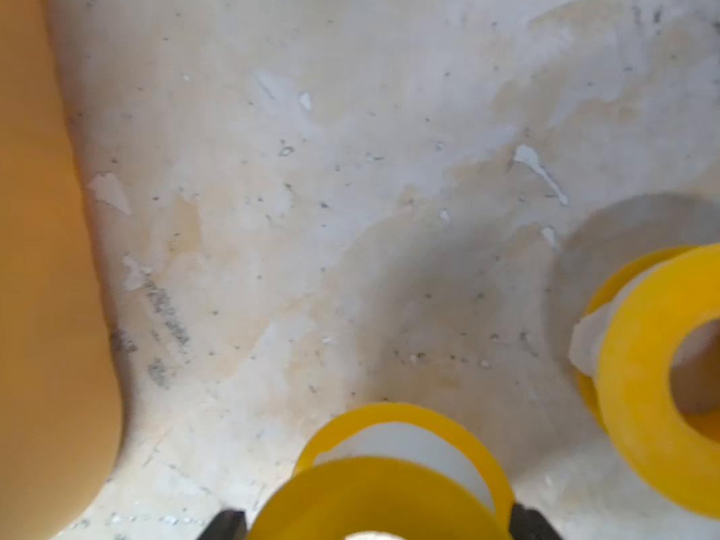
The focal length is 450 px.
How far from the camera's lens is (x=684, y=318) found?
0.321ft

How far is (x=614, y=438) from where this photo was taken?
0.101 meters

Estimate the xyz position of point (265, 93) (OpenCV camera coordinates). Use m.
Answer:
(-0.030, -0.053, 0.146)

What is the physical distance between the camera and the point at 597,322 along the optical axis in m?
0.116

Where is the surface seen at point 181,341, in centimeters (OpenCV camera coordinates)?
(-6.1, 2.3, 15.4)

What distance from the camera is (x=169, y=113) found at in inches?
6.05

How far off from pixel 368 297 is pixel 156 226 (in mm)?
77

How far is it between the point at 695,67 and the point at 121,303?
186mm

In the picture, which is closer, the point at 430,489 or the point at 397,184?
the point at 430,489

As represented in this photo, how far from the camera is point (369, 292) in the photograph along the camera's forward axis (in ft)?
0.458

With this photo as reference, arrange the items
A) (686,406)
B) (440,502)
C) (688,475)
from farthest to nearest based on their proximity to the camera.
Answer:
(686,406), (688,475), (440,502)

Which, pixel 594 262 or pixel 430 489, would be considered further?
pixel 594 262

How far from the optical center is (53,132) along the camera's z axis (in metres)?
0.146

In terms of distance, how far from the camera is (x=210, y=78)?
150mm

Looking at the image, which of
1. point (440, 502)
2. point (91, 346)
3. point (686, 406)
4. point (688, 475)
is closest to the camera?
point (440, 502)

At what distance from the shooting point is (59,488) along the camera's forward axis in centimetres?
12.4

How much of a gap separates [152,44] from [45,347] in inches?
3.85

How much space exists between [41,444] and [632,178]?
170mm

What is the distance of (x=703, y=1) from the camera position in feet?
0.391

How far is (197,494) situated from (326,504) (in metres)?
0.099

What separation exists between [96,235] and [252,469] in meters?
0.094

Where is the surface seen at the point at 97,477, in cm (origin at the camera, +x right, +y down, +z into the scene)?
(-8.4, 6.2, 14.3)
